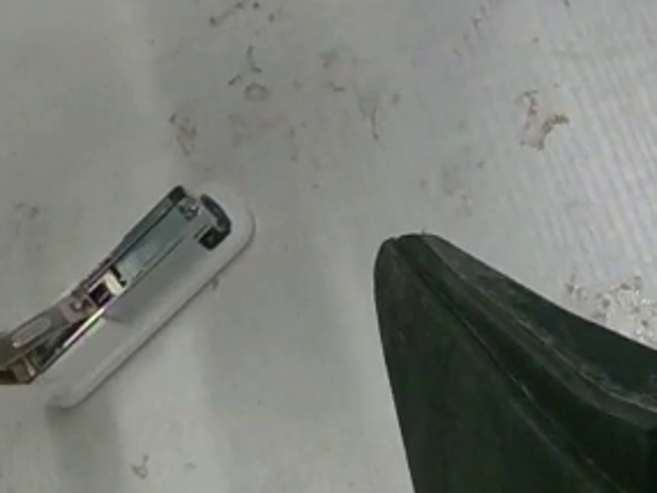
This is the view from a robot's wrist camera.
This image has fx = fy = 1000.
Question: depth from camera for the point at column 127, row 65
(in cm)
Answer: 41.2

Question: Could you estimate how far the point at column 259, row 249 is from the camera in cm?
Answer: 37.3

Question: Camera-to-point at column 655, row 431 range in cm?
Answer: 8.3

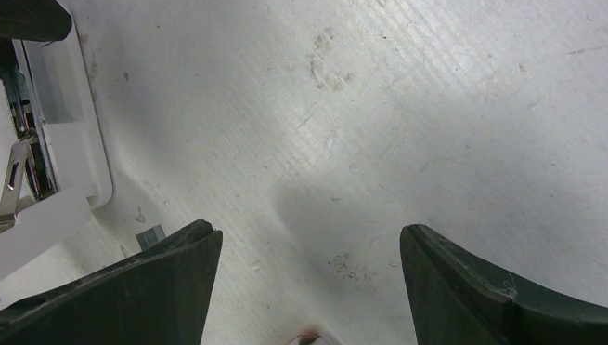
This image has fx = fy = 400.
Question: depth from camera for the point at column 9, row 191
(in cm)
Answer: 18.0

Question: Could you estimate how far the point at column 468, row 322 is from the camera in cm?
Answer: 8.6

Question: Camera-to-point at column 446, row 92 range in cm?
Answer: 15.4

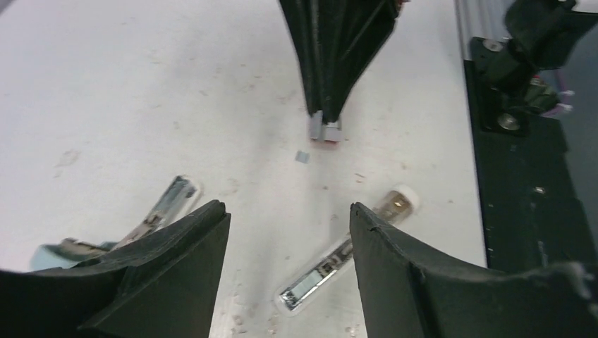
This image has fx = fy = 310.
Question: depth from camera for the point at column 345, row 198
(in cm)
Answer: 36.2

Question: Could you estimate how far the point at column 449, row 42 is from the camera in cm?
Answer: 51.8

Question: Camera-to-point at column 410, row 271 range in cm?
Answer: 6.9

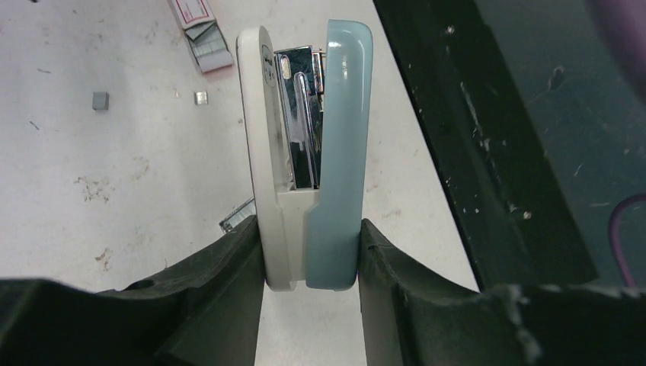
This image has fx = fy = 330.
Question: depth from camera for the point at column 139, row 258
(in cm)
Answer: 31.4

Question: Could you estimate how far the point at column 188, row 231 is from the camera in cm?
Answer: 32.5

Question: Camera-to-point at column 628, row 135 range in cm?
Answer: 41.0

